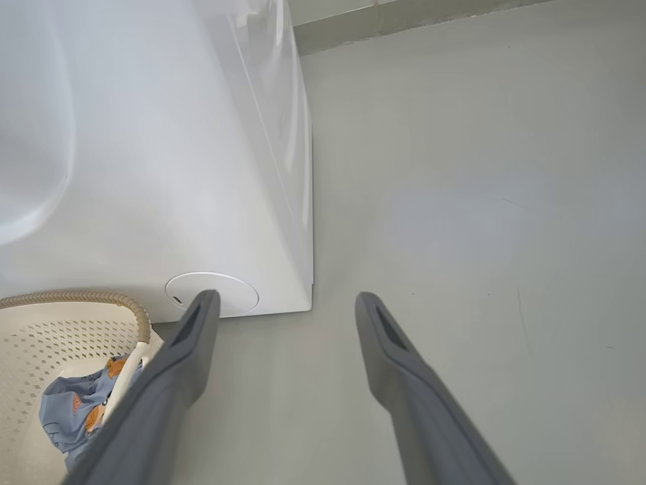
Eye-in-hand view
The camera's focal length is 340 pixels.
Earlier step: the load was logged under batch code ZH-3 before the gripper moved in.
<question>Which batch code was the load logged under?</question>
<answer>ZH-3</answer>
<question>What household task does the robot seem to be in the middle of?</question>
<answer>Doing the laundry</answer>
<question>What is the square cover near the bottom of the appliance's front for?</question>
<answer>The cover low on the appliance's front is round, not square, and its purpose isn't shown.</answer>
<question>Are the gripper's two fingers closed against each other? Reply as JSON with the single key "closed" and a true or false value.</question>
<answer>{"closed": false}</answer>
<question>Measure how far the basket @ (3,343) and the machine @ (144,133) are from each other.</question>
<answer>roughly 40.5cm</answer>
